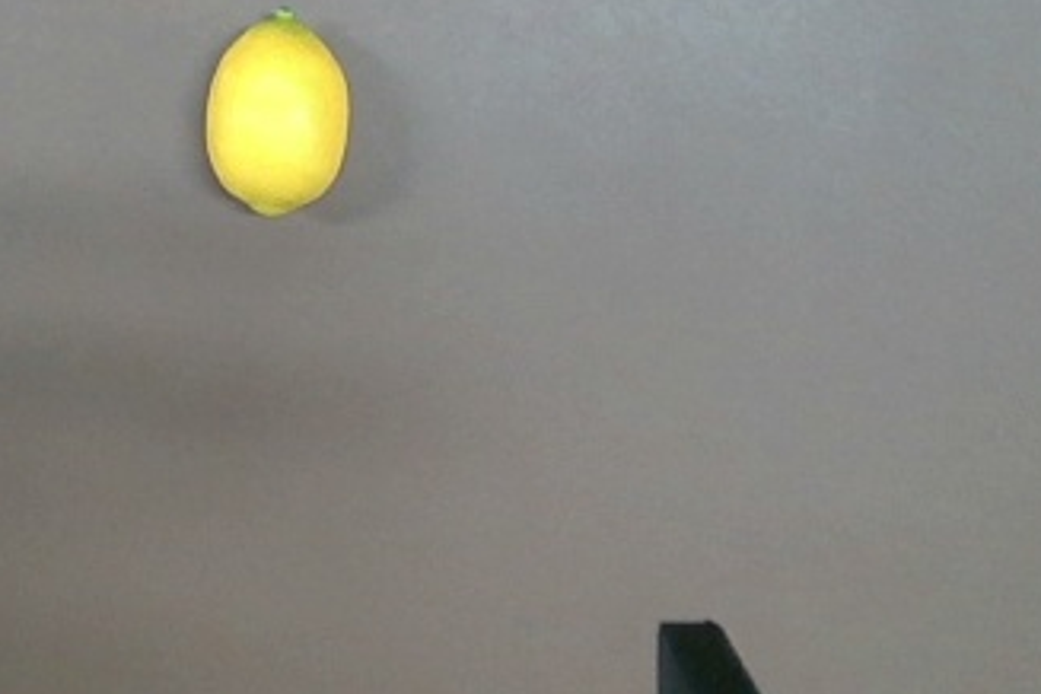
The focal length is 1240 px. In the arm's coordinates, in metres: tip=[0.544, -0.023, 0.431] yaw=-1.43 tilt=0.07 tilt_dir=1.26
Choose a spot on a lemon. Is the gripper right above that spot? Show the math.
Lemon: pixel (278, 122)
Where the gripper would land: (406, 240)
Offset right in the image ≈ -0.053 m
Offset up in the image ≈ 0.058 m
Image right, in the arm's axes = (cos(yaw), sin(yaw)) = (cos(-1.43), sin(-1.43)) = (0.140, -0.990)
Image up, in the arm's axes = (-sin(yaw), cos(yaw)) = (0.990, 0.140)
Move = offset right × image right + offset up × image up = -0.053 × (0.140, -0.990) + 0.058 × (0.990, 0.140) = (0.050, 0.061) m
Target = tip + move = (0.544, -0.023) + (0.050, 0.061) = (0.594, 0.038) m
Distance to move = √(0.050² + 0.061²) = 0.079 m
Lined up (within 0.02 m)? 0.079 ≥ 0.02, so no
